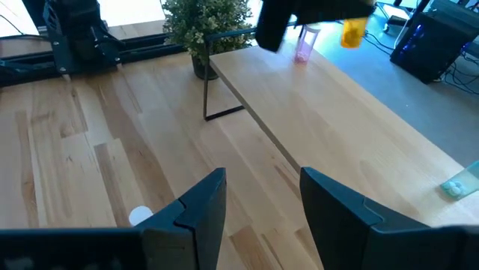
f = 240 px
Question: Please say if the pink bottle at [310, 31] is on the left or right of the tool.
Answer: Going by the photo, right.

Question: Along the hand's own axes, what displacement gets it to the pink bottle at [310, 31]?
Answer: Move 91 mm right, 76 mm up and 314 mm forward.

